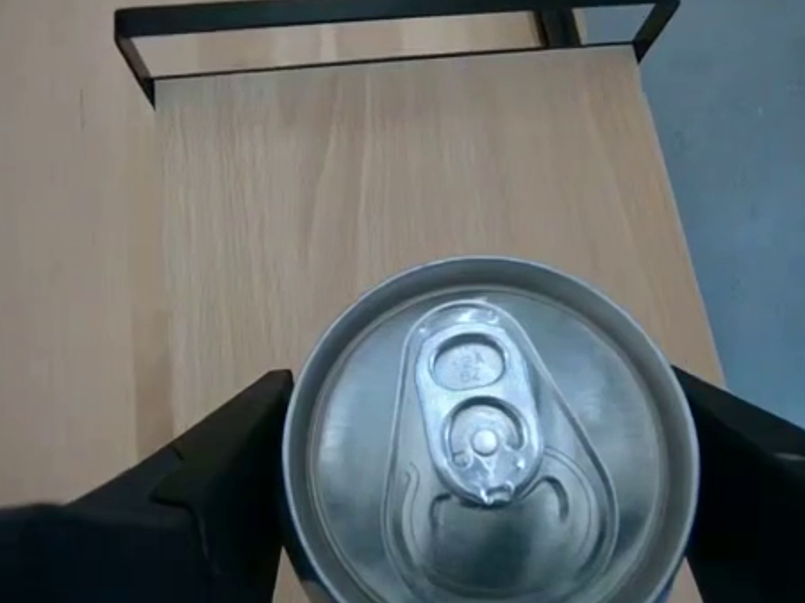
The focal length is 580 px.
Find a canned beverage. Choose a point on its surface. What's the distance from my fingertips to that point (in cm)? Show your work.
Where the fingertips would meet: pixel (471, 410), depth: about 10.9 cm
Canned beverage: pixel (489, 462), depth: about 7.8 cm
Forward = object depth - fingertip depth = 7.8 - 10.9 = -3.1 cm
Right of the fingertips: about -0.1 cm
Down from the fingertips: about 0.2 cm
Straight-line distance = sqrt(forward^2 + right^2 + down^2) = sqrt((-3.1)^2 + (-0.1)^2 + 0.2^2) = 3.1 cm
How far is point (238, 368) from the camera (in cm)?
19.9
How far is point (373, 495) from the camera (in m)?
0.079
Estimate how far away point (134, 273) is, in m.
0.349
